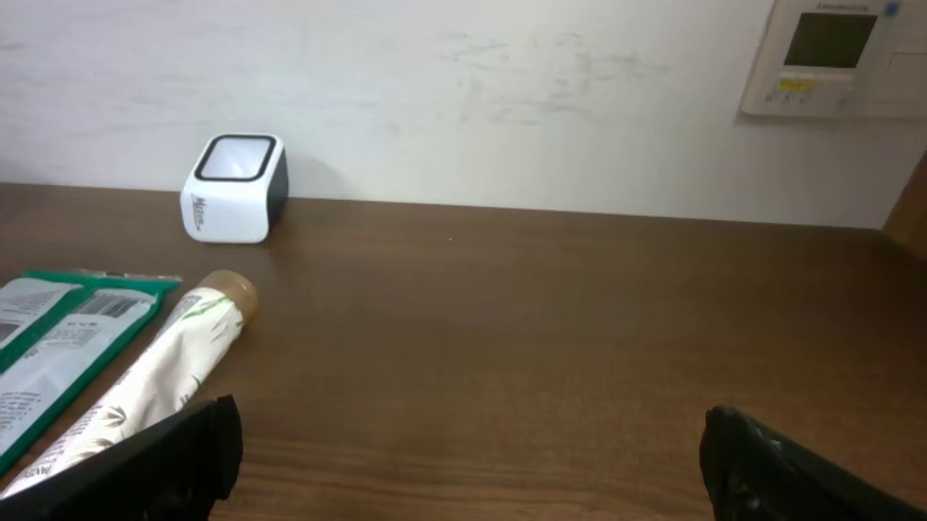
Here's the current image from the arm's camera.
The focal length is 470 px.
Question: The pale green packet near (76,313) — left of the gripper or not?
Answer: Yes

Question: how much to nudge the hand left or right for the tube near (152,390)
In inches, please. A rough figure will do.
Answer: Left by 7 in

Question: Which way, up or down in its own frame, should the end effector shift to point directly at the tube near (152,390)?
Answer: Down

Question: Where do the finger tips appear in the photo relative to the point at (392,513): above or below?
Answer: Above

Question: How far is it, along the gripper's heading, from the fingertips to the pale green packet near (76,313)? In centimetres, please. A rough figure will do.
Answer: 24 cm

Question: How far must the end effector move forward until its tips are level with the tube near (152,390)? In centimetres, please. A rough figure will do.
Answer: 15 cm

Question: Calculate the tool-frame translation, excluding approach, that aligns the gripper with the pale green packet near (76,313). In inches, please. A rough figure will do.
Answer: Left by 12 in and down by 5 in

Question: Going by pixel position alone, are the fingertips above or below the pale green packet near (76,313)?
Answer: Below

